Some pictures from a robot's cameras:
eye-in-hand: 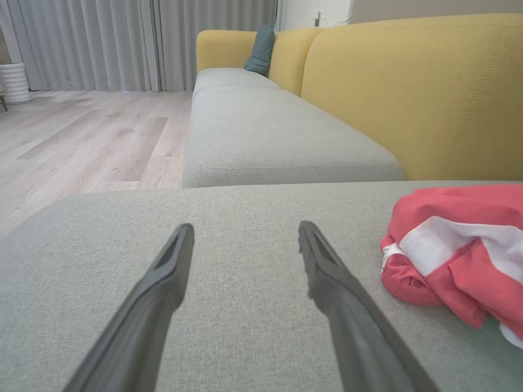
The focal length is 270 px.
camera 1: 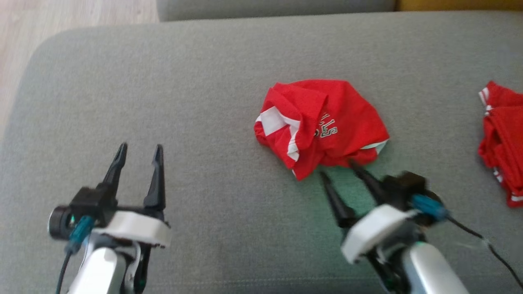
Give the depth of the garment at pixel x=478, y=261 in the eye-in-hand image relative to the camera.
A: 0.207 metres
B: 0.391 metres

A: 0.207 metres

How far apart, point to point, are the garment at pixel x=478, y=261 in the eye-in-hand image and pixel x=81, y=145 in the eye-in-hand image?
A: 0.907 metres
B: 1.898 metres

B: 1.898 metres

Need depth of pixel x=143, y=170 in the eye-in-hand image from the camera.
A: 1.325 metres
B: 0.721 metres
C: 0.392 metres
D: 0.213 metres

A: 1.325 metres

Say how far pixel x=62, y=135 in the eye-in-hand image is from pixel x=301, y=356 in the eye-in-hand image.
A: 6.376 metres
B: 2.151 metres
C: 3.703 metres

B: 2.151 metres

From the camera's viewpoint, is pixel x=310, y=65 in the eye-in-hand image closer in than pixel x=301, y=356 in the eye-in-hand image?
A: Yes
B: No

B: No

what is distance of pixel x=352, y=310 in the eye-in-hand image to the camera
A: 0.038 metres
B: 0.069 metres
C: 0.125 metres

B: 0.069 metres

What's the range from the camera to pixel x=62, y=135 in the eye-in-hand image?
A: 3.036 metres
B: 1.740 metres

B: 1.740 metres

